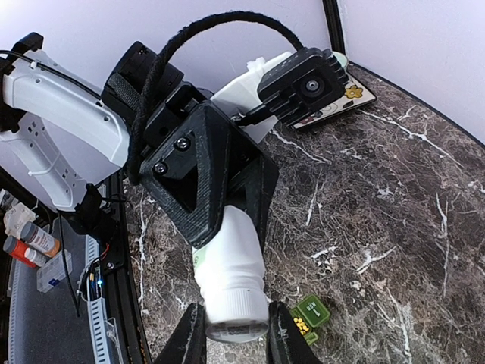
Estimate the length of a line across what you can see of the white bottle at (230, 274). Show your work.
True size ≈ 2.9 cm
Edge pixels: (196, 281), (265, 268)
Size in the image = √((265 − 196)² + (281 − 268)²) = 70 px
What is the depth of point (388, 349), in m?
0.24
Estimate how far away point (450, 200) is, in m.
0.32
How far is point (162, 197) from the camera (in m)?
0.14
